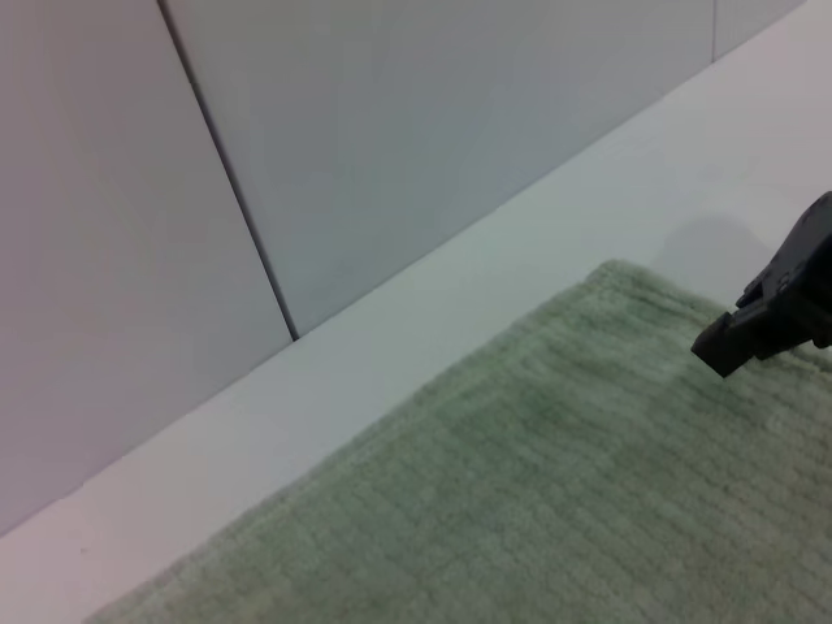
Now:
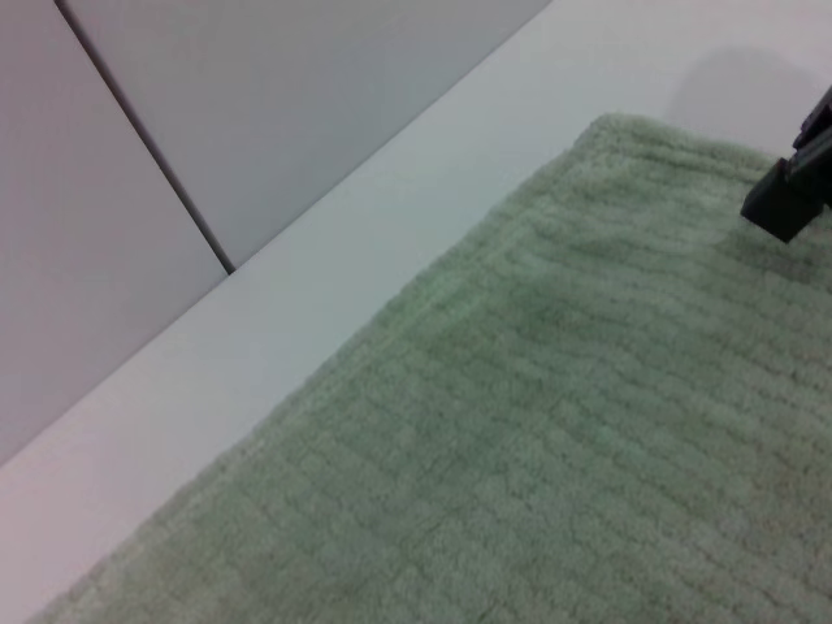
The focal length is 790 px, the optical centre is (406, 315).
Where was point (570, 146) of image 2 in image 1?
[582, 278]
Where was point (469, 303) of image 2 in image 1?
[488, 396]
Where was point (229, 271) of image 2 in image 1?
[294, 337]
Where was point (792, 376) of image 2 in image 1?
[724, 488]
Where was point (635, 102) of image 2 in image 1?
[638, 250]
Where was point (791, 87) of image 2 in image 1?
[762, 258]
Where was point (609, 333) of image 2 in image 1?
[593, 435]
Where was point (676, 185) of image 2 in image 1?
[661, 325]
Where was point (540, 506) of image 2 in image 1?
[524, 560]
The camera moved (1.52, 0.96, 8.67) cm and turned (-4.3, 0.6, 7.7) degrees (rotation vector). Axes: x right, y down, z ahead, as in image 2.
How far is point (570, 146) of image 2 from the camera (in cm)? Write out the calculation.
Same point in image 1: (582, 278)
Lens distortion: small
Without the rotation = (582, 278) rotated by (4.3, -0.6, -7.7) degrees = (564, 196)
Parallax in y = 196 - 146 = 50 px
Pixels from centre = 196 - 315 = -119 px
Depth = (focal length · move down - pixels from centre · move ahead) / parallax = (790 · 0.96 - (-119) · 8.67) / 50 = (758.4 - (-1031.73)) / 50 = 1790.13 / 50 = 35.8 cm
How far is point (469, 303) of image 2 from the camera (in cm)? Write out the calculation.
Same point in image 1: (488, 396)
Lens distortion: small
Without the rotation = (488, 396) rotated by (4.3, -0.6, -7.7) degrees = (485, 325)
Parallax in y = 325 - 303 = 22 px
Pixels from centre = 325 - 315 = 10 px
Depth = (focal length · move down - pixels from centre · move ahead) / parallax = (790 · 0.96 - 10 · 8.67) / 22 = (758.4 - 86.7) / 22 = 671.7 / 22 = 30.5 cm
